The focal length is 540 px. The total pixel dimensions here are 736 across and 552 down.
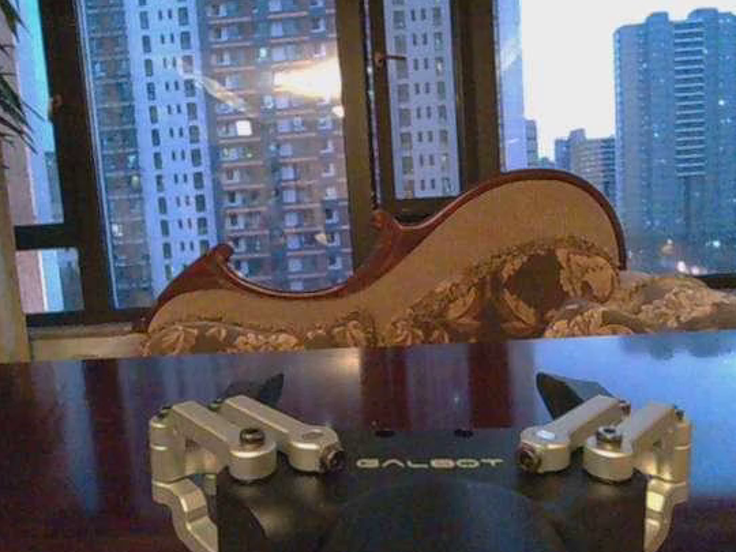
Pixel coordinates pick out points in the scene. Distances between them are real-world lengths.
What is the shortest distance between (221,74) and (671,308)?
1.992 meters

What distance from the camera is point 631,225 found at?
2.263 metres

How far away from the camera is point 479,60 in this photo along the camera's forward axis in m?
2.205

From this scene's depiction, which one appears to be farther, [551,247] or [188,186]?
[188,186]

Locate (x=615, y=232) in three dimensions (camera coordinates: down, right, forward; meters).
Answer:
(-0.132, 0.745, 1.568)

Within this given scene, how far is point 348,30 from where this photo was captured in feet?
7.379

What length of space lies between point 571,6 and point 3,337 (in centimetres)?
273.6

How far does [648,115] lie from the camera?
2207 mm

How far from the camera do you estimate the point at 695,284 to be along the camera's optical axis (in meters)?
1.260

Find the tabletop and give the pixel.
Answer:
(78, 447)

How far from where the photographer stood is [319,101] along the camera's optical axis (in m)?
2.300

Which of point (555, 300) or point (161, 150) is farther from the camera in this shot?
point (161, 150)

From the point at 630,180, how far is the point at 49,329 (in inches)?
104.39

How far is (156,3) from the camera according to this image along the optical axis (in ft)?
7.473

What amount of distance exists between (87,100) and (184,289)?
1.200m

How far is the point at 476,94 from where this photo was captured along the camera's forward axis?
2.221 m

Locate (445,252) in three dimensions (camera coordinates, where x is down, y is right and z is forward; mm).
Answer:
(-73, 238, 1624)
